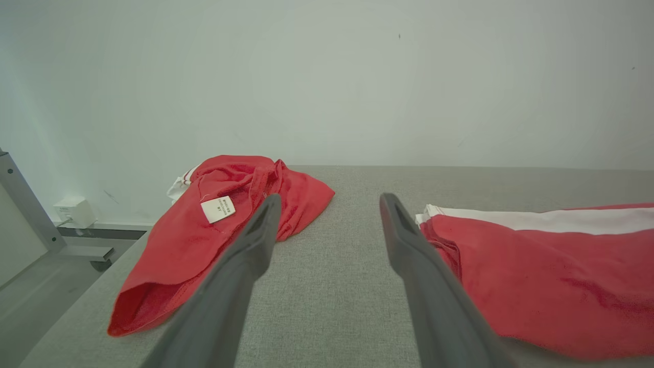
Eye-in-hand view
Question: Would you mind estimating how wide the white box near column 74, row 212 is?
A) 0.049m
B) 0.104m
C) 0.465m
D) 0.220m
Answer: B) 0.104m

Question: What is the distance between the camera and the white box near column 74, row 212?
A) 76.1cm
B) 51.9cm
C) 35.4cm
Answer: A) 76.1cm

